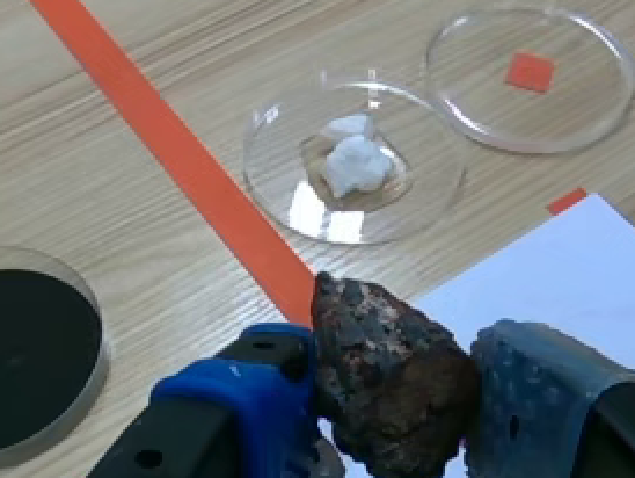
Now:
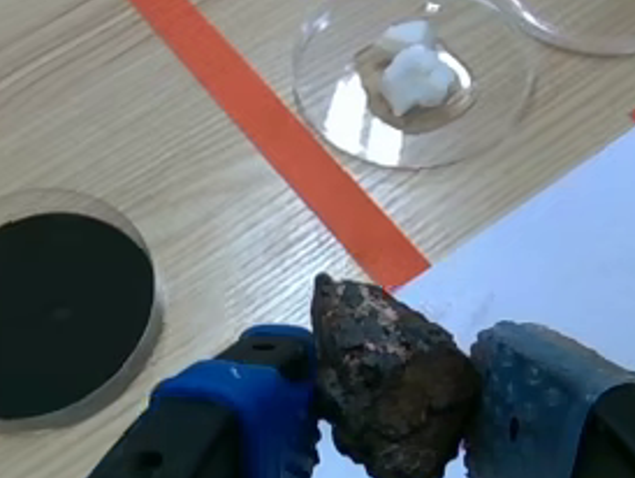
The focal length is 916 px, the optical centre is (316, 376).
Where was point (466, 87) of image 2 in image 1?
[402, 174]
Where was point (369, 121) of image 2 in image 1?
[314, 203]
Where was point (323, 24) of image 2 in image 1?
[274, 114]
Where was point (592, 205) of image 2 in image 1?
[512, 284]
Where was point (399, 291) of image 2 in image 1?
hidden
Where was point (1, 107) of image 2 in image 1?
out of view
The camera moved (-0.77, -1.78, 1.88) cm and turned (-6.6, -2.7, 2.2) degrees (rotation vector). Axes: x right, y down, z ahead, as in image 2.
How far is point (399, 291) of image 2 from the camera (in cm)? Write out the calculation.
In image 1: hidden, so can't triangulate
Depth ≈ 31.0 cm
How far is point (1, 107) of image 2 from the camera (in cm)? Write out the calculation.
In image 1: out of view, so can't triangulate
Depth ≈ 35.4 cm
